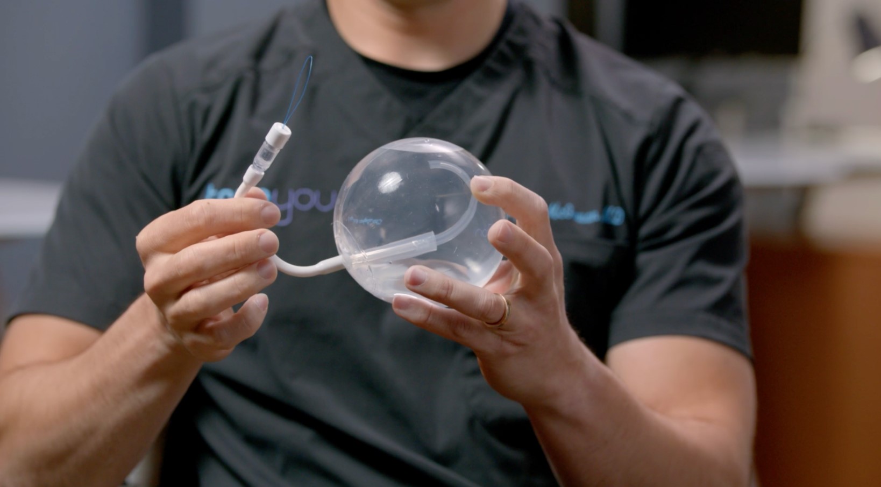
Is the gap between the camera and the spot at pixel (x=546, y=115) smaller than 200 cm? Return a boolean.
True
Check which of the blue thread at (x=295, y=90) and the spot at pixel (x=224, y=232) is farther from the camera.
The blue thread at (x=295, y=90).
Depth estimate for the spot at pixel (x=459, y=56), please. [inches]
28.7 in.
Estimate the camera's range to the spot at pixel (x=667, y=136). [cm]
71.6 cm.
